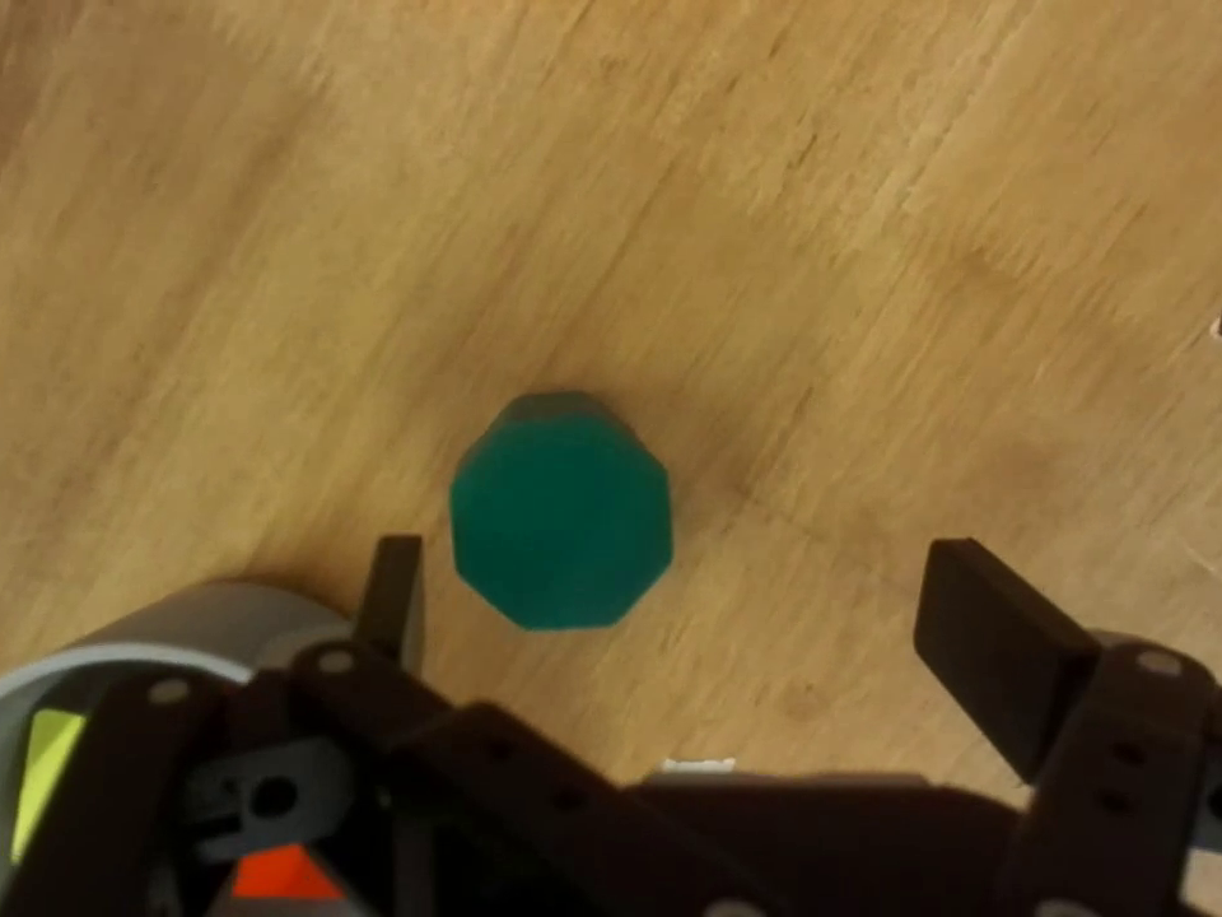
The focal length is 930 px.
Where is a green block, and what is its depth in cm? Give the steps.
Pixel: (560, 522)
Endpoints: (476, 441), (646, 592)
Apparent size = √((646 - 476)² + (592 - 441)²) = 227 px
Physical size ≈ 3.9 cm
Distance = focal length · physical size / apparent size = 930 · 3.9 / 227 = 16.0 cm
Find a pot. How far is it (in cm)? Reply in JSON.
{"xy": [213, 617], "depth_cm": 17.1}
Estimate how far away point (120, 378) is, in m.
0.196
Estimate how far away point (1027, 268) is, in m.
0.184
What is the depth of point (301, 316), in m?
0.192
